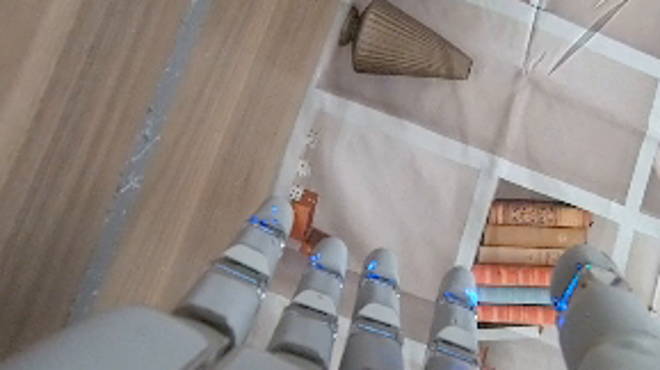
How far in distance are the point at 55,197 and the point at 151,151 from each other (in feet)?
0.209

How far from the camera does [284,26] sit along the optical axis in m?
0.407

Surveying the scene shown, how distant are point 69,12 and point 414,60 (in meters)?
0.391

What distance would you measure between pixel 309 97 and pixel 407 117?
0.100 metres

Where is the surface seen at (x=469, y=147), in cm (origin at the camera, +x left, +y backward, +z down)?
(-14.5, -51.6, -3.5)

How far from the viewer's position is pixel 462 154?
0.516 meters

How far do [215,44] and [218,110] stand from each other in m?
0.043

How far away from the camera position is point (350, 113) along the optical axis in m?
0.529

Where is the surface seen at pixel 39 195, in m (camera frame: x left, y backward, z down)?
(0.100, -0.198, 0.005)

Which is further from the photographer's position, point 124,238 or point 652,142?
point 652,142

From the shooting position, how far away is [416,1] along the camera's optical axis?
1.781 ft

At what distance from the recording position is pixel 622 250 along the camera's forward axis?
0.491m

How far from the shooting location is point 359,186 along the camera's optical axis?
518mm

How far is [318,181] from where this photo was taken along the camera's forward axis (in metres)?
0.521

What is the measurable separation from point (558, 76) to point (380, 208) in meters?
0.227

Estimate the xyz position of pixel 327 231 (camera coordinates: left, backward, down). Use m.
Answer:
(0.000, -0.514, 0.045)

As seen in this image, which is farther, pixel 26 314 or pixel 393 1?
pixel 393 1

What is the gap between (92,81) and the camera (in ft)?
0.683

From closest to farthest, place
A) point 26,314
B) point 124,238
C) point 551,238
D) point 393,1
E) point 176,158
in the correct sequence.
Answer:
point 26,314 < point 124,238 < point 176,158 < point 551,238 < point 393,1

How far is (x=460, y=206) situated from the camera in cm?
50.9

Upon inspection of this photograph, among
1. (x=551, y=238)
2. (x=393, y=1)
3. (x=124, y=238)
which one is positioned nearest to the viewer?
(x=124, y=238)

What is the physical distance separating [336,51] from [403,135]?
0.103 m
